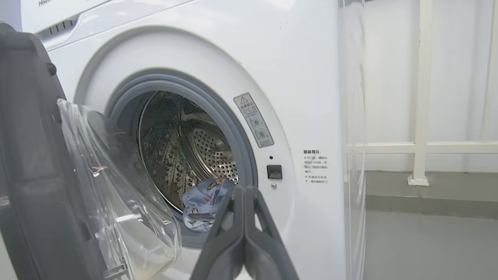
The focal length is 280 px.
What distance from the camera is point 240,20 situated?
1.103 ft

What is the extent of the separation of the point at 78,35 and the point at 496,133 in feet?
4.058

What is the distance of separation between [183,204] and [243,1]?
1.364ft

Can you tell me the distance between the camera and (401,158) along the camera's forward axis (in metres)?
1.071

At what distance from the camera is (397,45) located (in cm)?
97.3

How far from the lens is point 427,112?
937 mm

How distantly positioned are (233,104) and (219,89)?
0.099 ft

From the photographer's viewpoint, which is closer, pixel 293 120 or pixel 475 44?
pixel 293 120

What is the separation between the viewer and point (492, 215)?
2.861ft

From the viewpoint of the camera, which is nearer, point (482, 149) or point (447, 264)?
point (447, 264)

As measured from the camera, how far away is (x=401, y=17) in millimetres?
949

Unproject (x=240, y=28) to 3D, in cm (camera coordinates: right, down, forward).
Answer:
(-1.0, -13.6, 33.9)

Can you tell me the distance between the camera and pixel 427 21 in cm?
83.7

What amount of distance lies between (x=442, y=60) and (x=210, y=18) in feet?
3.069

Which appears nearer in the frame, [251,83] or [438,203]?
[251,83]

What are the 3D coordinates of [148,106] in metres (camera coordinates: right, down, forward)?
(-0.199, -0.065, 0.534)

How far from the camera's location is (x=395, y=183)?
1.038 meters
